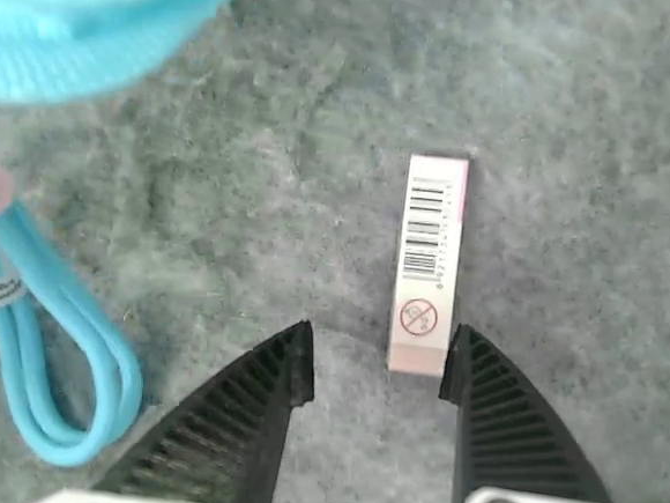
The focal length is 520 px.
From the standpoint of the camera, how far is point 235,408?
0.10 meters

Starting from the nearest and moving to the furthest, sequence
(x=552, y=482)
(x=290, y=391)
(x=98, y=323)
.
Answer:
(x=552, y=482)
(x=290, y=391)
(x=98, y=323)

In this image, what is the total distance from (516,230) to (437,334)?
41mm

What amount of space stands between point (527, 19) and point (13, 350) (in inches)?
7.23

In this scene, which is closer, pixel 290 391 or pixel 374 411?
pixel 290 391

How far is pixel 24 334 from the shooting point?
160 mm

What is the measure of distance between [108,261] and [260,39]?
83 millimetres

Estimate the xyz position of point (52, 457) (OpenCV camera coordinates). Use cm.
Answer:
(-8.4, 6.1, 15.7)

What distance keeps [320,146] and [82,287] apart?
82mm

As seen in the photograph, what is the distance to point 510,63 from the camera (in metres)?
0.16

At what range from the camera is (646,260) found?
155mm

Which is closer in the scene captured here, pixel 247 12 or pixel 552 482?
pixel 552 482

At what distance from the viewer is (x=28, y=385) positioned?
15.9cm

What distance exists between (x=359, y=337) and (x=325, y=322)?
0.038ft

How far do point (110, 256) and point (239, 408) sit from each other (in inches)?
3.36

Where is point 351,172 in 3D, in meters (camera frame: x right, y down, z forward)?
(0.005, -0.024, 0.159)

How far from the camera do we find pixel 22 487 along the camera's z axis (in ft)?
0.54

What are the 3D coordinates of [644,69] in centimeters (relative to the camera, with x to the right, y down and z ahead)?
(9.1, -5.4, 15.5)

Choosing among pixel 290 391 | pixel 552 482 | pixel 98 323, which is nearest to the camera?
pixel 552 482

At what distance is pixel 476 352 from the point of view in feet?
0.40

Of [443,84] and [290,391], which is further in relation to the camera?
[443,84]

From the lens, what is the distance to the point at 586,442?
15.6cm

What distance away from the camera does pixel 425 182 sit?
145mm
